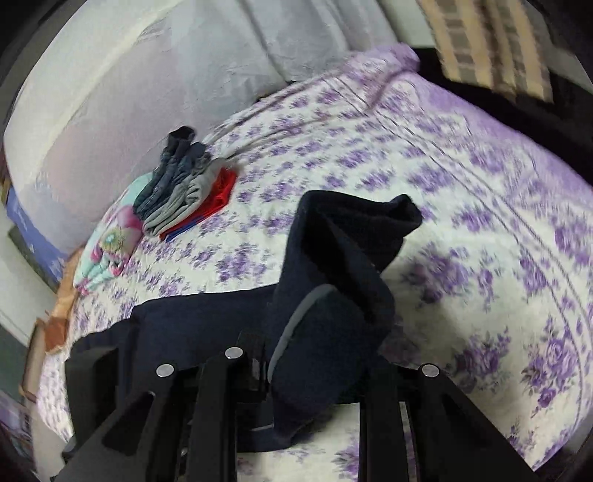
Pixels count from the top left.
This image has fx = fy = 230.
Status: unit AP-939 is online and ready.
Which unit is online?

The unit online is AP-939.

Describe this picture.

A black gripper holds up part of a dark navy garment over a bed with a purple floral sheet, with a small stack of folded clothes behind it.

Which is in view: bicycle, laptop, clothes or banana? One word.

Clothes

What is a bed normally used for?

Sleeping or resting

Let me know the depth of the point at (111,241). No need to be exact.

49 cm

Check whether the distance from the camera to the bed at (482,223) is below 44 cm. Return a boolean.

True

